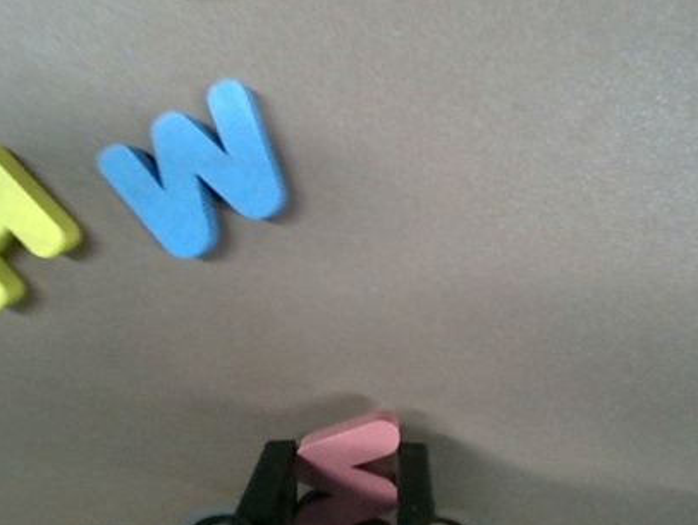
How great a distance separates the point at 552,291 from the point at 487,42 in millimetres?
61

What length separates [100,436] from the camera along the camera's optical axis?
173mm

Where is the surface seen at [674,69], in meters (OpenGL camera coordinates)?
(0.075, 0.045, -0.148)

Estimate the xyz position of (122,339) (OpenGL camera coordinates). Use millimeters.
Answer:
(-56, -19, -169)

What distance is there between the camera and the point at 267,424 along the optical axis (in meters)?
0.170

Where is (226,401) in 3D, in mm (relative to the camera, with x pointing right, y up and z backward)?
(-31, -35, -169)

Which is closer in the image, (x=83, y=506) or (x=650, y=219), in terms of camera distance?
(x=650, y=219)

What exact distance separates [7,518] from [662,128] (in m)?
0.191

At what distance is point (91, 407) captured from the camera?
0.565ft

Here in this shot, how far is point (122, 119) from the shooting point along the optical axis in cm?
16.0

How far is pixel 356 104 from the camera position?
0.155 meters

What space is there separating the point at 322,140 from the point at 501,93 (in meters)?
0.043

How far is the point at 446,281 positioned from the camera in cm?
16.0

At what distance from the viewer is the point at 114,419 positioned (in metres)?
0.172

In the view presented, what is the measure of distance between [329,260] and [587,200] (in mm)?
63

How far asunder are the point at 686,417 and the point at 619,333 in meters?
0.028

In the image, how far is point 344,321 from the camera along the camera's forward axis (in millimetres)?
164

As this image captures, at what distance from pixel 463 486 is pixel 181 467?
7.2cm

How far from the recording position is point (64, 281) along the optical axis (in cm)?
16.7

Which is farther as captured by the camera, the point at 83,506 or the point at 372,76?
the point at 83,506
